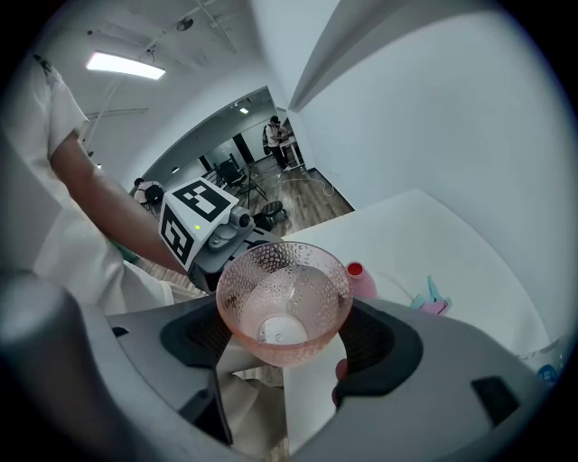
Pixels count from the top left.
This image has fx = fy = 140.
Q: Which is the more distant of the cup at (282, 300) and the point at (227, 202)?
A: the point at (227, 202)
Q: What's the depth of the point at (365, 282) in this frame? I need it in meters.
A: roughly 0.173 meters
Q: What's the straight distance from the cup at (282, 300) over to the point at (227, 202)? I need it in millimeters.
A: roughly 124 millimeters
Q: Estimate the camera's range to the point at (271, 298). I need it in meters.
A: roughly 0.097 meters
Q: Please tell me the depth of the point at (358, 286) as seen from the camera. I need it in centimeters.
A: roughly 17.1 centimeters
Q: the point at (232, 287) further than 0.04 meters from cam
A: yes
